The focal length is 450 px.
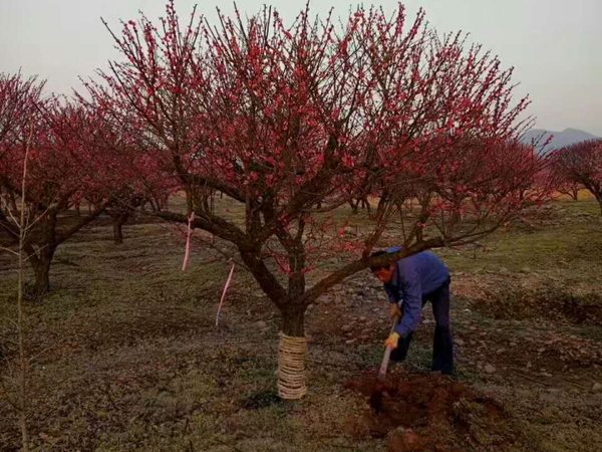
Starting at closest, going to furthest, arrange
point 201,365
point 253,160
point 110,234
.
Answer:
1. point 253,160
2. point 201,365
3. point 110,234

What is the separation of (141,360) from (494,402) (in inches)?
194

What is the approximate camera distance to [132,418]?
4.93 m

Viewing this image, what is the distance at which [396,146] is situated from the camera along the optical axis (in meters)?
4.84

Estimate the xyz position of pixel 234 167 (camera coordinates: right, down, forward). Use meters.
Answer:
(-0.78, -0.69, 5.23)

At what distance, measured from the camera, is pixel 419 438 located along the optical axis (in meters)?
4.23

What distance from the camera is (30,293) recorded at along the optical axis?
10867mm

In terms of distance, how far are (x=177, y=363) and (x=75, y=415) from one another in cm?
163

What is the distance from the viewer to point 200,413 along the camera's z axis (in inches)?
196

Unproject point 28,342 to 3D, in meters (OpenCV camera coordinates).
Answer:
(-4.83, 2.06, 7.93)

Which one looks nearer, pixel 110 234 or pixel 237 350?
pixel 237 350

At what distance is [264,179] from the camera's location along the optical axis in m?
5.06

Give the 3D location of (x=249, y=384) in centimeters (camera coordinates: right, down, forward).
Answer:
(-66, 202, 573)

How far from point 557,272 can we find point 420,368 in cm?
778

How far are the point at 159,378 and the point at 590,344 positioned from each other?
676 cm

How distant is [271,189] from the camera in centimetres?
477

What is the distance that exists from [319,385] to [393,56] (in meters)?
4.72

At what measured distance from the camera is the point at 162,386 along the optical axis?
5695 millimetres

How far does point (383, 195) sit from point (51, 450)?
624cm

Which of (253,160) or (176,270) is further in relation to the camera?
(176,270)

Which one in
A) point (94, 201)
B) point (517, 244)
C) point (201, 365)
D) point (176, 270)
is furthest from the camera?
point (517, 244)

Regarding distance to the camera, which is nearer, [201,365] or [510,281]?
[201,365]

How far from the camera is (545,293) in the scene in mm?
10406
